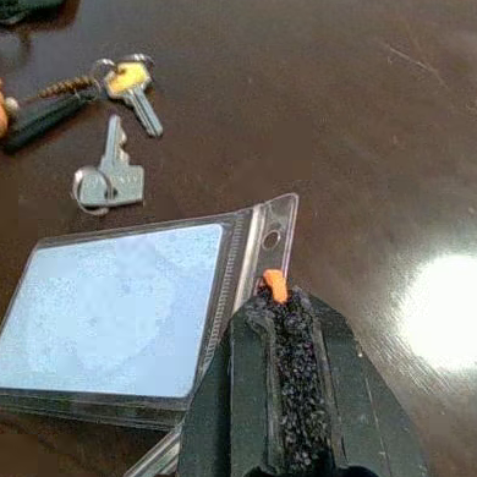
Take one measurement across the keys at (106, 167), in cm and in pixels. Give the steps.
Real size ≈ 2.8 cm
Edges: (72, 183), (129, 157)
Size in pixels = √((129 − 72)² + (183 − 157)²) = 63 px
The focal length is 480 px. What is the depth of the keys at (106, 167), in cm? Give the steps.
Distance from the camera = focal length × real size ÷ size in pixels = 480 × 2.8 ÷ 63 = 21.3 cm
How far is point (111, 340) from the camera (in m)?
0.137
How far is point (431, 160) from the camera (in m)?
0.189
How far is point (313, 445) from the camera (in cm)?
6.9
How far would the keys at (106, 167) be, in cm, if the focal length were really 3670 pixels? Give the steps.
Distance from the camera = focal length × real size ÷ size in pixels = 3670 × 2.8 ÷ 63 = 163.1 cm
